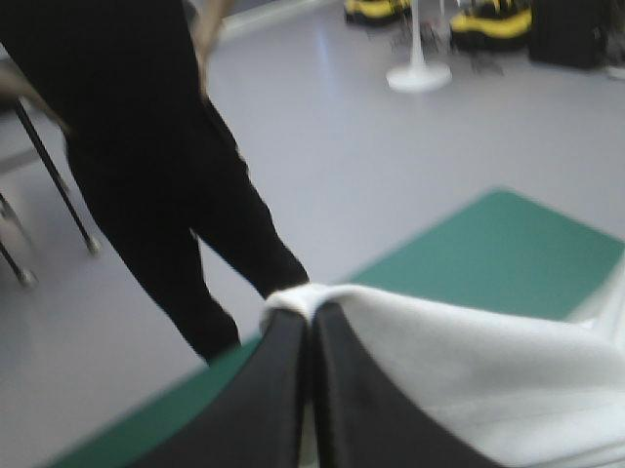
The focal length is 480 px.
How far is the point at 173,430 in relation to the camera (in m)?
0.691

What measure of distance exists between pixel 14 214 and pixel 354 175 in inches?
90.94

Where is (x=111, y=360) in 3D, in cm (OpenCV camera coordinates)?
(-81.9, 62.8, 202.9)

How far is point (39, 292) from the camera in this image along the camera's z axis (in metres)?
2.517

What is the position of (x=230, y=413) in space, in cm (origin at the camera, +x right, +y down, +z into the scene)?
(-1.1, 3.0, 7.1)

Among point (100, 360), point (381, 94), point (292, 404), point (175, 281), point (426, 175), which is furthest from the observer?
point (381, 94)

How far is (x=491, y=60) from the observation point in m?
3.782

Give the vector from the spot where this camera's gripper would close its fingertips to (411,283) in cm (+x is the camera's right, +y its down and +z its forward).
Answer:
(17.2, 9.2, 69.4)

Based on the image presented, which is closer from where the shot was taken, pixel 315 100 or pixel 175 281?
pixel 175 281

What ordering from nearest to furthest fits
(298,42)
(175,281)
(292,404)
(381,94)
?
(292,404) < (175,281) < (381,94) < (298,42)

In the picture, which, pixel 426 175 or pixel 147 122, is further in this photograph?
pixel 426 175

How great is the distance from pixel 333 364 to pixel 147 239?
1.105 metres

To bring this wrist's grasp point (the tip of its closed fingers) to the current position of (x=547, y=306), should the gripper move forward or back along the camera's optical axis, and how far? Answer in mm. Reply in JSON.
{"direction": "forward", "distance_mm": 600}

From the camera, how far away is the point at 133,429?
70.6cm

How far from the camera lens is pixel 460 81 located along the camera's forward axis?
11.688ft

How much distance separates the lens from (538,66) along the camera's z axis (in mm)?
3493

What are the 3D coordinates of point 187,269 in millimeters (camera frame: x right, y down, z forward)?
(-314, 155, 1251)

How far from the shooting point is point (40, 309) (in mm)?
2403

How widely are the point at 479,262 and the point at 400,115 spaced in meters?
2.580

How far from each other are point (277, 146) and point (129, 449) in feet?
8.779

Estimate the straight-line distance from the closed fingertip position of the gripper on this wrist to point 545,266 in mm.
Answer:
769

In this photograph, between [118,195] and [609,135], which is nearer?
[118,195]

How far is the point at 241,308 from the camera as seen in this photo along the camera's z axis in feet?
6.660

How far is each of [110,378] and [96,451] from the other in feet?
4.561

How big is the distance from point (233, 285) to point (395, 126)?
1.616m

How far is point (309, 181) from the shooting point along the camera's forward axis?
9.137ft

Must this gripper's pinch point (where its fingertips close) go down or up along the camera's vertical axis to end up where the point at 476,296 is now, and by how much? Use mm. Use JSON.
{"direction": "down", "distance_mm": 106}
